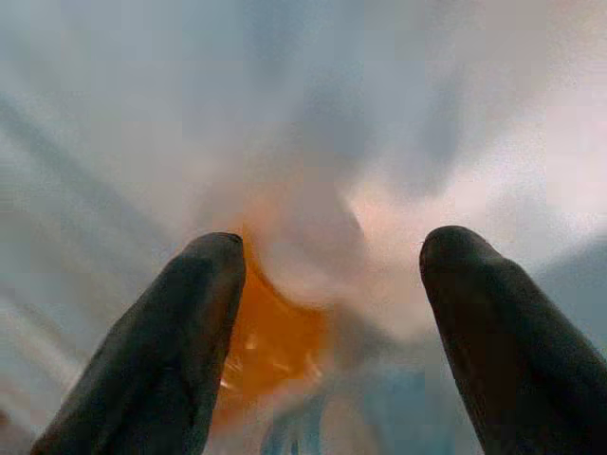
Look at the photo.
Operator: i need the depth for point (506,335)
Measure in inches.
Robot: 2.5 inches
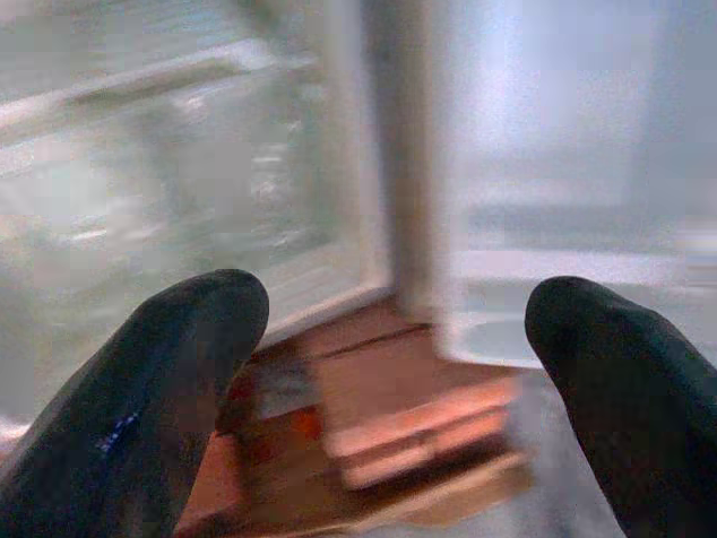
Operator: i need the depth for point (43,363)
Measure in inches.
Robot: 18.3 inches
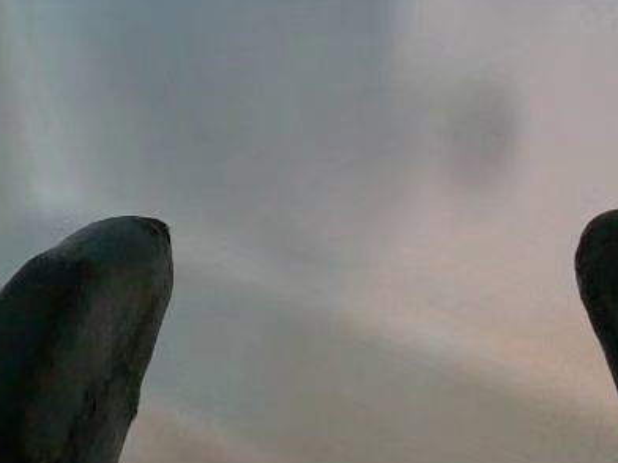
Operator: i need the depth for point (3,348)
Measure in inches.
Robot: 2.5 inches
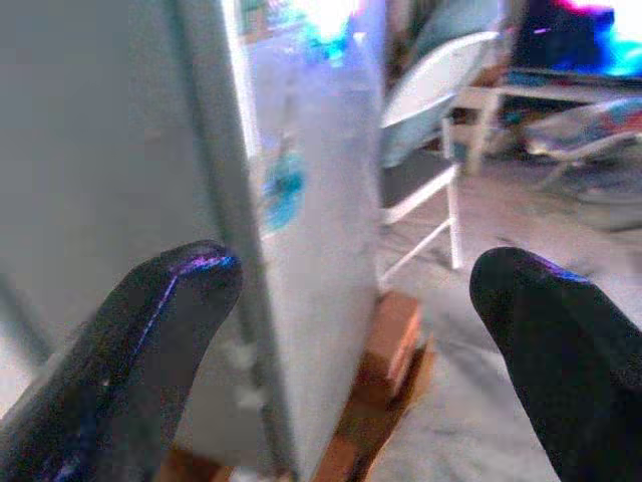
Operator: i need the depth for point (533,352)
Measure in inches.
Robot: 3.1 inches
